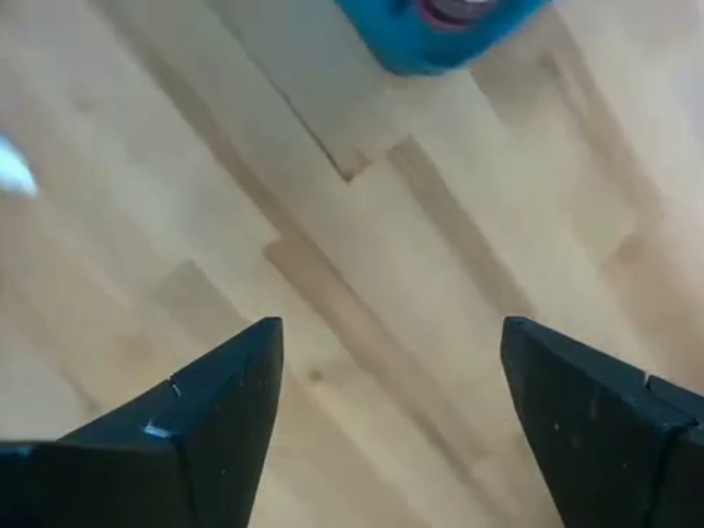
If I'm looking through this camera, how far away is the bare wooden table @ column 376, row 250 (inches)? Around 10.3 inches
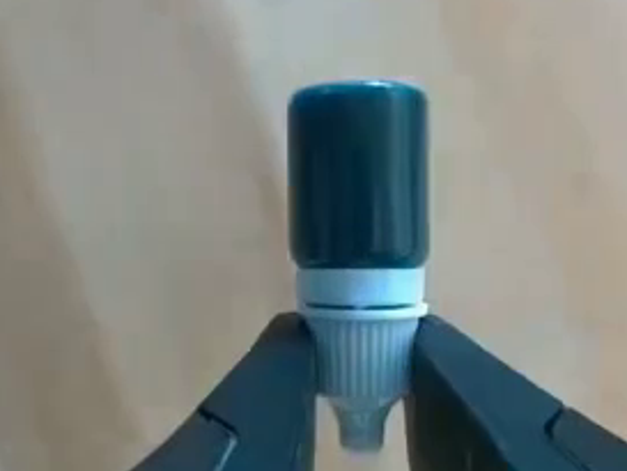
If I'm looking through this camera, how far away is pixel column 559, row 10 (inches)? Around 5.9 inches
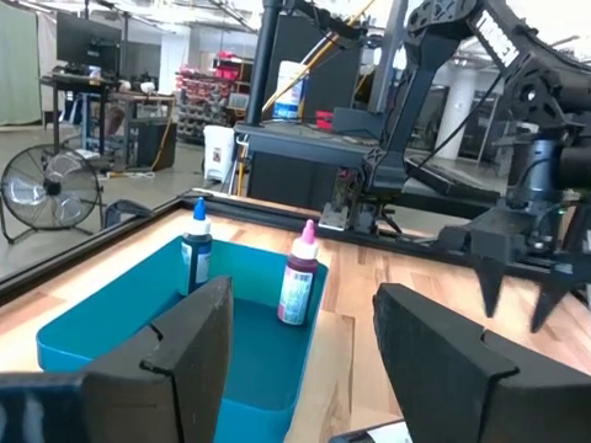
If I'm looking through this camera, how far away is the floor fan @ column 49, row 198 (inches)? Around 80.6 inches
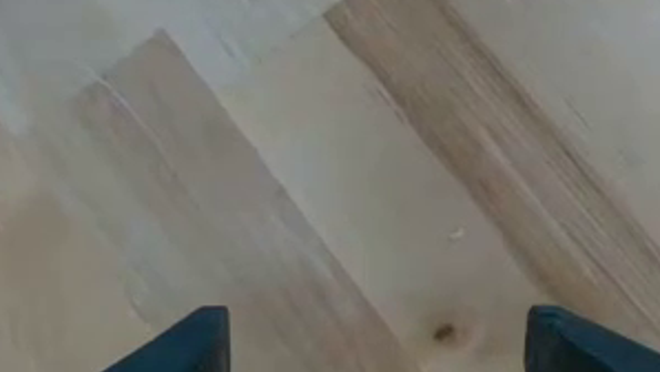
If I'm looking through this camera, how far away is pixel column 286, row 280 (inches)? Around 6.3 inches
